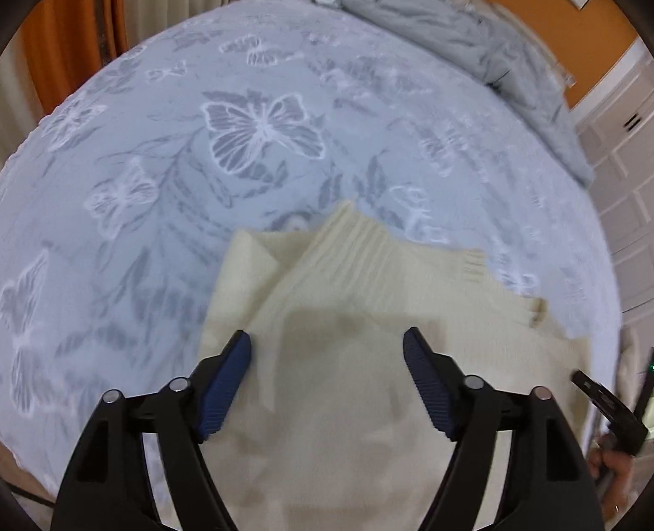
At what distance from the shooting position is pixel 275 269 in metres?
0.143

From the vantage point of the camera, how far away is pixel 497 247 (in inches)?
10.17

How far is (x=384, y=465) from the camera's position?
4.98 inches

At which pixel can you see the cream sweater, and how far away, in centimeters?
(368, 367), 14.5 centimeters

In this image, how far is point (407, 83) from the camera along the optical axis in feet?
1.175

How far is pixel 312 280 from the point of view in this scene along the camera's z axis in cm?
14.6

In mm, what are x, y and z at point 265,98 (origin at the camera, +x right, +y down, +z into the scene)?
(-65, -178, 230)

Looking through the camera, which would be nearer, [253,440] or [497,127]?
[253,440]

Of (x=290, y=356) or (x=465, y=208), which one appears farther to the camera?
(x=465, y=208)

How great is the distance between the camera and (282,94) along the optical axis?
239 millimetres

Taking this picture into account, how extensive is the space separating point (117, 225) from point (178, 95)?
0.164 m

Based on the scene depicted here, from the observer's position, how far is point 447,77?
0.477 m

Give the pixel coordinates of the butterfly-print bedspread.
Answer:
[157, 179]

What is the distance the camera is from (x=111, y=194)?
14.5 centimetres

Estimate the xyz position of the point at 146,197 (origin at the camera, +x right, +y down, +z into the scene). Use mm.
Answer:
(-135, -51, 155)

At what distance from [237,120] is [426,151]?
0.217 metres

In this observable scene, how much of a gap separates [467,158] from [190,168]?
0.349 m

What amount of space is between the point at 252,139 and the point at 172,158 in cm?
7.2

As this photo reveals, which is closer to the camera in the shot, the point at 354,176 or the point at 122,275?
the point at 122,275
